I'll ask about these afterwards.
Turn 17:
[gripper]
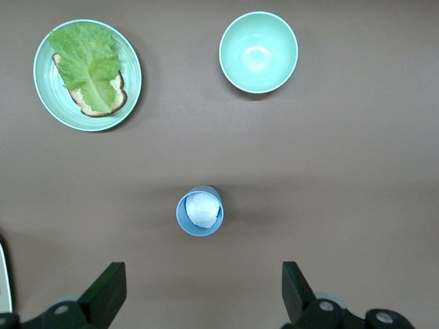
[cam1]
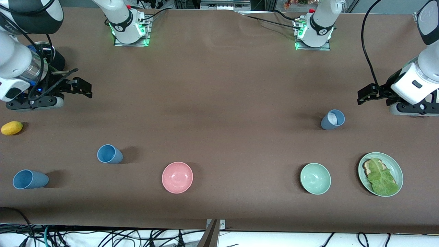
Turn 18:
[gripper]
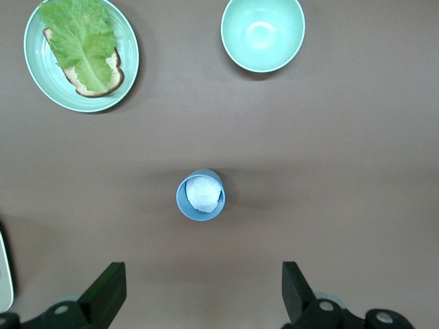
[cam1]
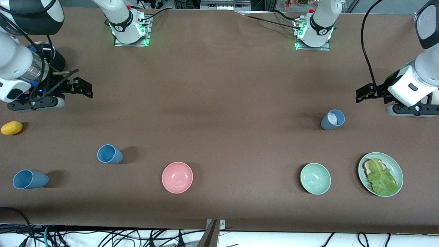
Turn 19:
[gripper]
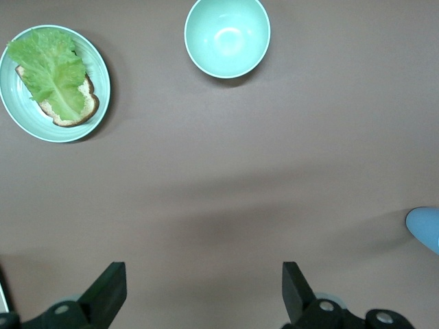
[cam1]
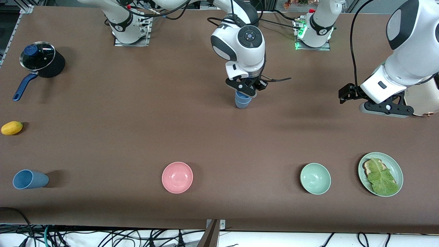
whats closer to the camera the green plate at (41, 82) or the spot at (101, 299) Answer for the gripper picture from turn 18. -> The spot at (101, 299) sits closer.
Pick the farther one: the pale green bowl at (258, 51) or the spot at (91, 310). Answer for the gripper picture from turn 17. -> The pale green bowl at (258, 51) lies farther out.
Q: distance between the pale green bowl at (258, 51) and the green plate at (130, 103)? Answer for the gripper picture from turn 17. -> Roughly 26.0 cm in a straight line.
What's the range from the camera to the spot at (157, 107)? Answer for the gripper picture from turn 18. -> Maybe 50.2 cm.
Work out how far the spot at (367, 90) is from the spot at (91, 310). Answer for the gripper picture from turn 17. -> Around 56.4 cm, point to point.
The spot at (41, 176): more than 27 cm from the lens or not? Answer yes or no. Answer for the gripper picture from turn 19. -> Yes
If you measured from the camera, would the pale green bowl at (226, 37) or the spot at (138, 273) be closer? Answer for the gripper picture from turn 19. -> Should be the pale green bowl at (226, 37).
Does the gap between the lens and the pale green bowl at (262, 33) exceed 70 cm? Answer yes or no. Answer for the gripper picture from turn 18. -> No
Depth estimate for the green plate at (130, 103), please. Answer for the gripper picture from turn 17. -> It's roughly 50.5 cm from the lens.
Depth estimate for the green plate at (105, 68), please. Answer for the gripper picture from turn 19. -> About 45.2 cm from the camera.
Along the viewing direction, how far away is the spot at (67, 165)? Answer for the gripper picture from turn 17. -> Roughly 53.6 cm.
